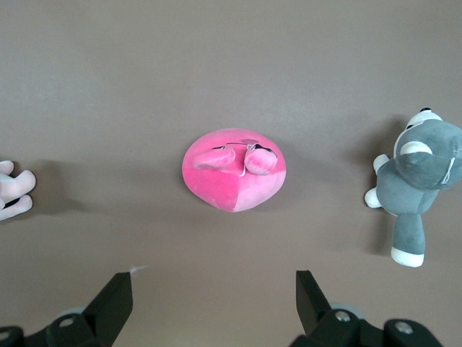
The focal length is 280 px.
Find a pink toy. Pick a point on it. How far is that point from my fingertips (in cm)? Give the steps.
Where the fingertips would meet: at (214, 276), depth ≈ 16.4 cm
Pink toy: at (235, 173), depth ≈ 43.7 cm
Ahead = object depth - fingertip depth = 43.7 - 16.4 = 27.3 cm
Right of the fingertips ≈ 1.5 cm
Down from the fingertips ≈ -6.1 cm
Straight-line distance = √(ahead² + right² + down²) = √(27.3² + 1.5² + (-6.1)²) = 28.0 cm
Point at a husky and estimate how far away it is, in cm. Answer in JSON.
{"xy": [415, 177], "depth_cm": 45.3}
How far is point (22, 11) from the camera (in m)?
0.562
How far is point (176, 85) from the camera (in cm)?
57.0
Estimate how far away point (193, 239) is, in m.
0.609
